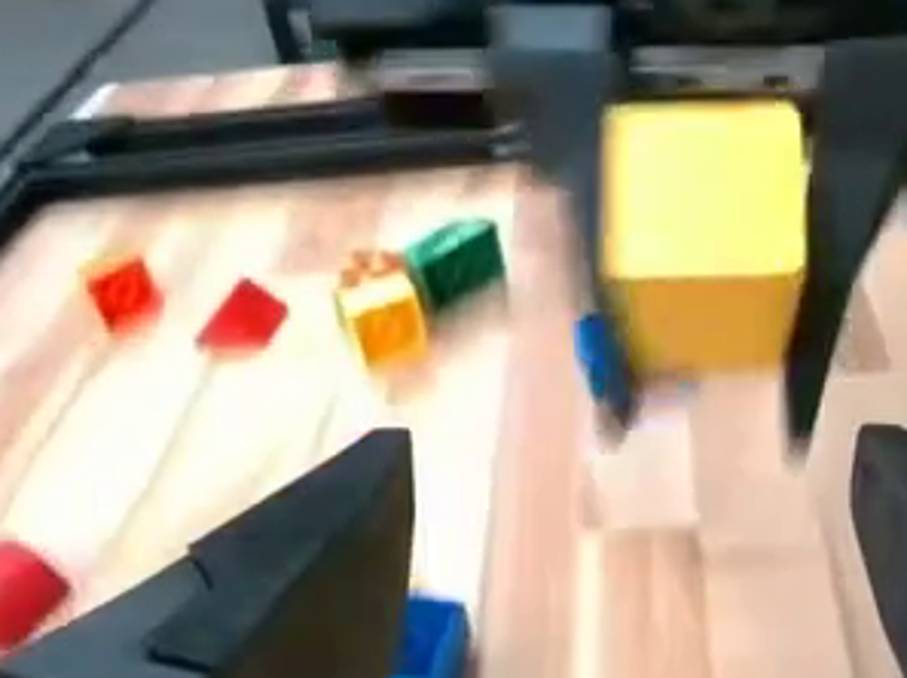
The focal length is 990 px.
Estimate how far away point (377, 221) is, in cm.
57.5
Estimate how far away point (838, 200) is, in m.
0.198
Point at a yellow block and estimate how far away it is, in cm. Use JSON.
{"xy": [703, 157], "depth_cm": 16.9}
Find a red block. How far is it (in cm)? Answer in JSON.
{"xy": [13, 587], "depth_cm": 35.9}
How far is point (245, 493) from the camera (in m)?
0.408
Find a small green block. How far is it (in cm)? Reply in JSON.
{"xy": [453, 261], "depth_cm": 48.8}
